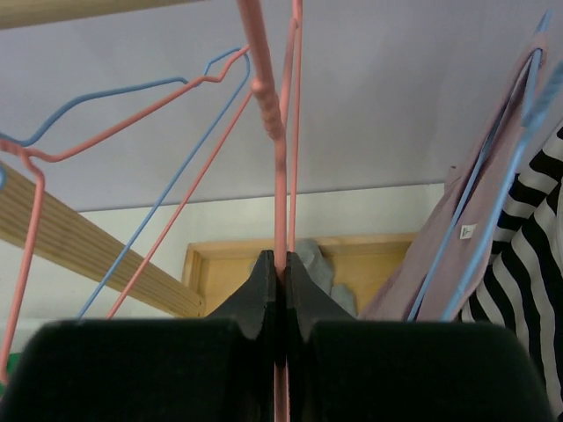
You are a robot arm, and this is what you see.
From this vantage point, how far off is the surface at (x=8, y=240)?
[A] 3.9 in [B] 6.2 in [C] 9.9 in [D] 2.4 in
[C]
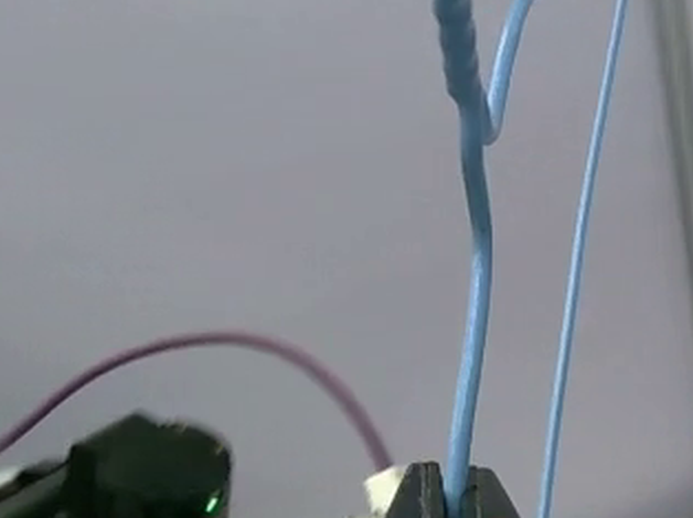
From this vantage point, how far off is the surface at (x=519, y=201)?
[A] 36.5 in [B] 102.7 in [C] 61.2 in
[A]
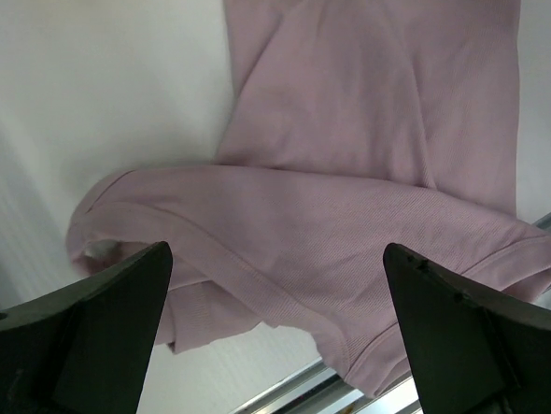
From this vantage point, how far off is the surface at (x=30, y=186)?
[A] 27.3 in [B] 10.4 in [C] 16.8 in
[B]
